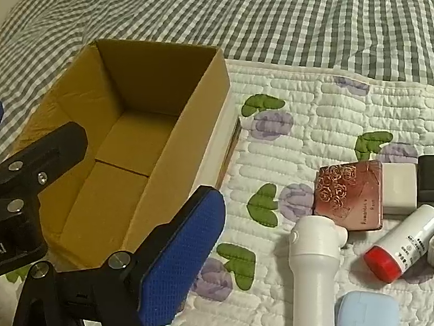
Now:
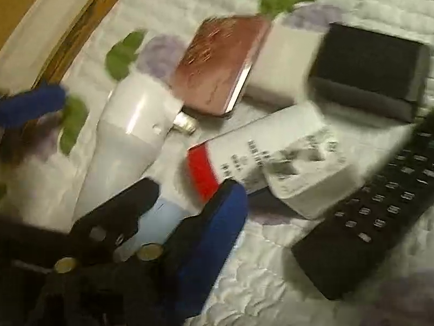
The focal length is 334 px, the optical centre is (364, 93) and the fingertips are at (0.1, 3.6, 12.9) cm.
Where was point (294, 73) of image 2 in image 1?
[409, 192]
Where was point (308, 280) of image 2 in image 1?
out of view
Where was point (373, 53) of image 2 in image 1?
out of view
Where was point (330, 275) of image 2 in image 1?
out of view
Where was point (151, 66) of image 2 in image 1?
[292, 209]
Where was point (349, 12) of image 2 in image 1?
[416, 143]
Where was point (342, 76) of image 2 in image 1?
out of view
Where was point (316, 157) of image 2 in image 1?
out of view
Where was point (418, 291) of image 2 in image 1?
out of view
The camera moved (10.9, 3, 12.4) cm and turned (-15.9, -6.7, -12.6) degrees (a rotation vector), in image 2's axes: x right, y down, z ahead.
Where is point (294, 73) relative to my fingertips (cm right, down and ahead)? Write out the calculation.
In image 1: (409, 192)
Lens distortion: small
Corrected for the turn = (409, 192) rotated by (15.9, 6.7, 12.6) degrees = (434, 109)
Shift in x = 434 - 294 = 140 px
Pixels from centre = 434 - 364 = 70 px
Depth = (focal length · move right - pixels from centre · move ahead) / shift = (334 · 10.9 - 70 · 12.4) / 140 = (3640.6 - 868) / 140 = 2772.6 / 140 = 19.8 cm
Right of the camera = (x - centre x) · depth / focal length = (294 - 364) · 19.8 / 334 = -4.1 cm
Down from the camera = (y - centre y) · depth / focal length = (73 - 93) · 19.8 / 334 = -1.2 cm
Offset = (right, down, depth) - fingertips = (-4.1, -1.2, 19.8) - (0.1, 3.6, 12.9) = (-4.2, -4.8, 6.9) cm
Between the fingers? no
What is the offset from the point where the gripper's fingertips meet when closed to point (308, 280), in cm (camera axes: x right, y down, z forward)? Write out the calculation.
In image 1: out of view, so can't triangulate
Estimated depth ≈ 14.6 cm
Right of the camera ≈ -2.8 cm
Down from the camera ≈ 9.3 cm
Offset = (right, down, depth) - fingertips = (-2.8, 9.3, 14.6) - (0.1, 3.6, 12.9) = (-2.9, 5.7, 1.7) cm
Between the fingers? no
